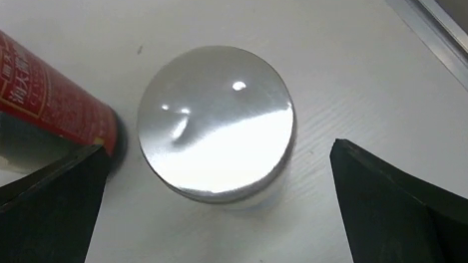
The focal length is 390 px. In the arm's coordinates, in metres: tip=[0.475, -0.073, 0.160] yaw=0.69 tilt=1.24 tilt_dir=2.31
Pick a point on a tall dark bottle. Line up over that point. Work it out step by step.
Tall dark bottle: pixel (5, 107)
Going straight down, the gripper lands at: (218, 150)
Gap right in the picture ≈ -0.092 m
Gap up in the picture ≈ 0.022 m
Picture right, in the arm's axes = (cos(yaw), sin(yaw)) = (cos(0.69), sin(0.69)) = (0.771, 0.637)
Picture up, in the arm's axes = (-sin(yaw), cos(yaw)) = (-0.637, 0.771)
Move = gap right * picture right + gap up * picture up = -0.092 * (0.771, 0.637) + 0.022 * (-0.637, 0.771) = (-0.085, -0.042) m
Target = tip + move = (0.475, -0.073) + (-0.085, -0.042) = (0.390, -0.115) m
Distance to move = sqrt((-0.085)^2 + (-0.042)^2) = 0.095 m
Lined up already (within 0.02 m)? 0.095 >= 0.02, so no
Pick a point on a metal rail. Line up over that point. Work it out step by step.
Metal rail: pixel (425, 21)
Going straight down, the gripper lands at: (218, 150)
Gap right in the picture ≈ 0.141 m
Gap up in the picture ≈ 0.134 m
Picture right, in the arm's axes = (cos(yaw), sin(yaw)) = (cos(0.69), sin(0.69)) = (0.771, 0.637)
Picture up, in the arm's axes = (-sin(yaw), cos(yaw)) = (-0.637, 0.771)
Move = gap right * picture right + gap up * picture up = 0.141 * (0.771, 0.637) + 0.134 * (-0.637, 0.771) = (0.023, 0.193) m
Target = tip + move = (0.475, -0.073) + (0.023, 0.193) = (0.498, 0.120) m
Distance to move = sqrt(0.023^2 + 0.193^2) = 0.194 m
Lined up already (within 0.02 m)? 0.194 >= 0.02, so no
